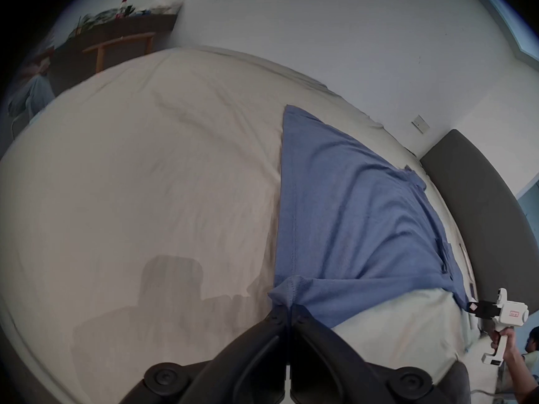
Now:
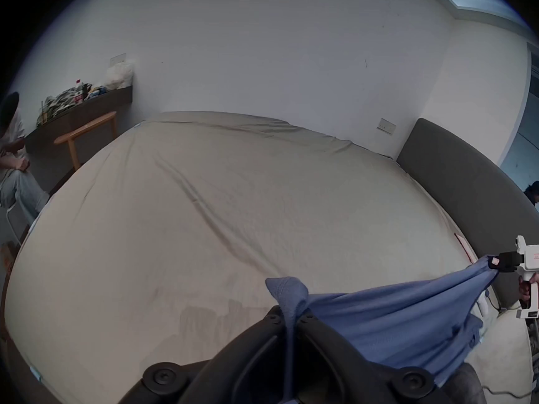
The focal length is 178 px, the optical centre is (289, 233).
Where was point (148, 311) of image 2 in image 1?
[136, 191]
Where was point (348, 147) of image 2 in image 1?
[381, 128]
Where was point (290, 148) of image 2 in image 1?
[330, 105]
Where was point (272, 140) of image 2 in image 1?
[313, 93]
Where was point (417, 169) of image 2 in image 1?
[437, 174]
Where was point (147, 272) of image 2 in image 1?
[153, 148]
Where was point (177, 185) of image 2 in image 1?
[213, 89]
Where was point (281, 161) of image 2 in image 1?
[322, 110]
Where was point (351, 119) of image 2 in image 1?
[389, 106]
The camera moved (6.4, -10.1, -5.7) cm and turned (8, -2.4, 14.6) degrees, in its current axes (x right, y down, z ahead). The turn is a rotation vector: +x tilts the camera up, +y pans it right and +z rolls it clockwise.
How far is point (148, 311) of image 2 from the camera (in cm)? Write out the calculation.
Same point in image 1: (136, 191)
Lens distortion: too large to triangulate
Estimated depth ≈ 19.1 cm
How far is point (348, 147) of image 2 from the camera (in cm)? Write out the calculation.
Same point in image 1: (381, 128)
Lens distortion: too large to triangulate
Estimated depth ≈ 109.5 cm
